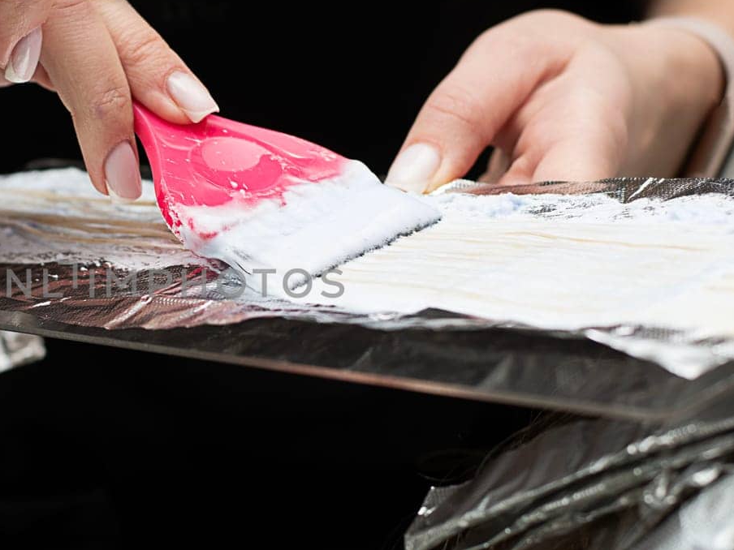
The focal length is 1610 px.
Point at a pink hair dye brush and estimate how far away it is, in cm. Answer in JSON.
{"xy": [270, 199], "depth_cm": 44.3}
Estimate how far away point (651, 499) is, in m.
0.332
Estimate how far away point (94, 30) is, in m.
0.442
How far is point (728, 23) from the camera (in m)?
0.548
